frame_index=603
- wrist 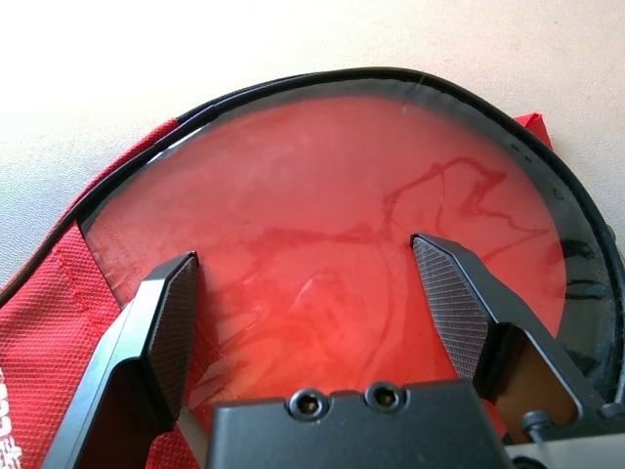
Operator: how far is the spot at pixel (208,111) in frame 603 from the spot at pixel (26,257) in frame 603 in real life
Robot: 85 mm
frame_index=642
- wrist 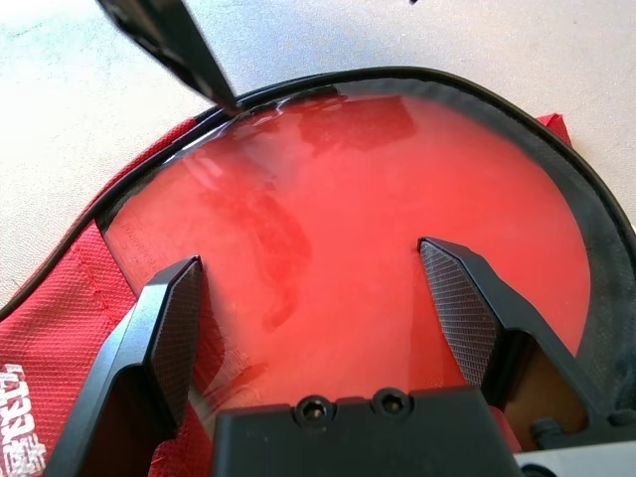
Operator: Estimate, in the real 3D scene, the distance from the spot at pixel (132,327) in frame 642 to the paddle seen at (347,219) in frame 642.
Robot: 86 mm
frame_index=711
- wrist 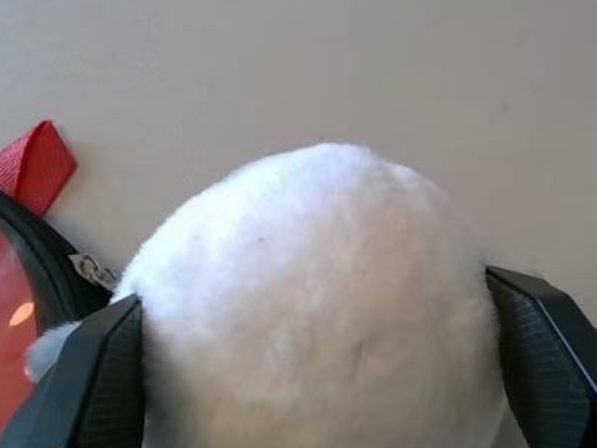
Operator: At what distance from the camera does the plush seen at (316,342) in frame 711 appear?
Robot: 113 mm
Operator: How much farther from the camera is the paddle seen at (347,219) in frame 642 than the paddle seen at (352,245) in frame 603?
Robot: 21 mm
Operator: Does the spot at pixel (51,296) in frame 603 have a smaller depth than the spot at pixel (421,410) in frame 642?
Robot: No
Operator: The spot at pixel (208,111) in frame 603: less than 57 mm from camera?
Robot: No
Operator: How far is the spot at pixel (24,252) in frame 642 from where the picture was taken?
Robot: 140 mm
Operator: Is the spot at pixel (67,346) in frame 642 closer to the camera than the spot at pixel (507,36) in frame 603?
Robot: Yes
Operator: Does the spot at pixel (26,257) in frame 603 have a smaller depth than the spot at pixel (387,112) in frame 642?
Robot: Yes
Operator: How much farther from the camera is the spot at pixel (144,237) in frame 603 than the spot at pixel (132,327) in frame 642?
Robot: 40 mm
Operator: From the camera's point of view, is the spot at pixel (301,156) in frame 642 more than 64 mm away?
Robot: Yes
